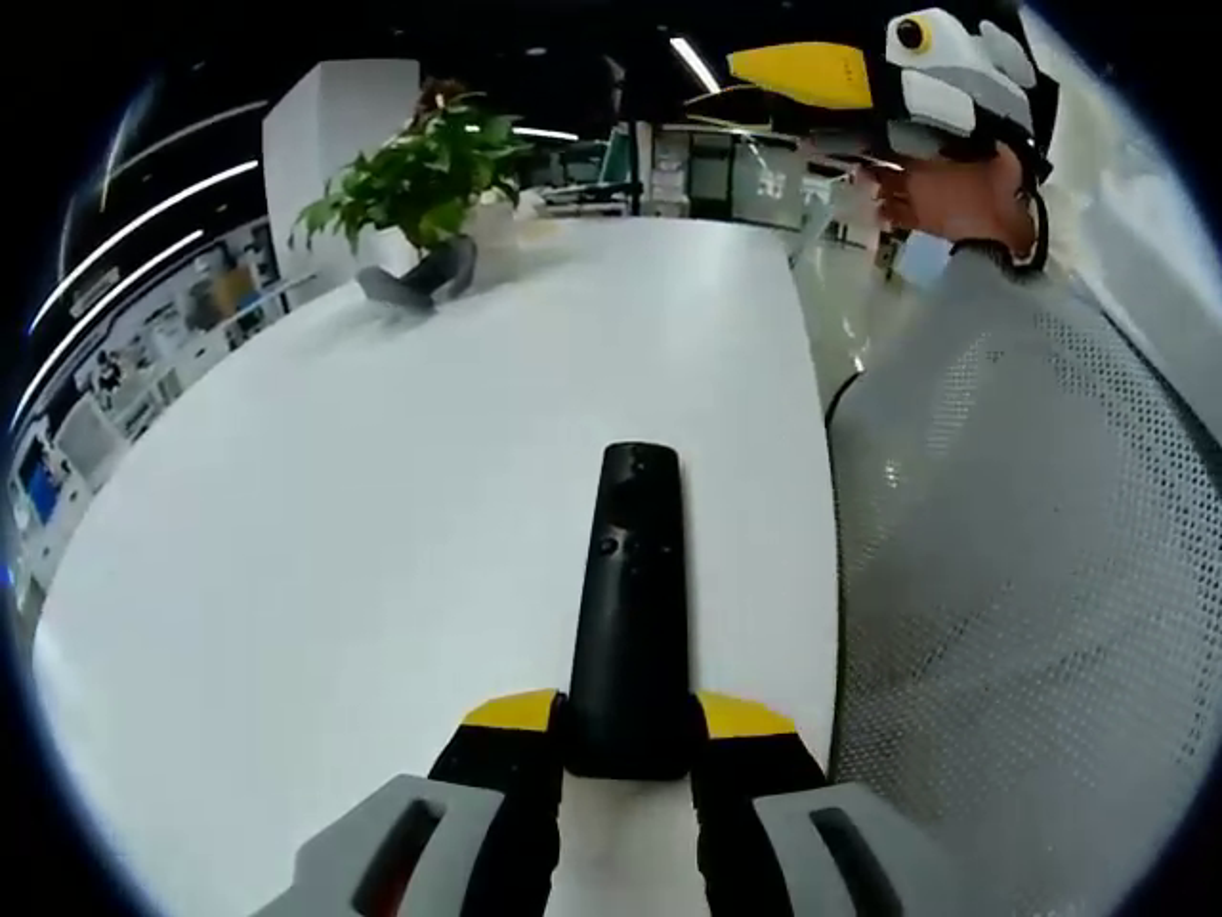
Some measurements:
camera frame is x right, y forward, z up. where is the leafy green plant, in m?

(-0.276, 0.363, 0.411)

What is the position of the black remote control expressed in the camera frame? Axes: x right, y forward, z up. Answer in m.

(0.000, 0.104, -0.056)

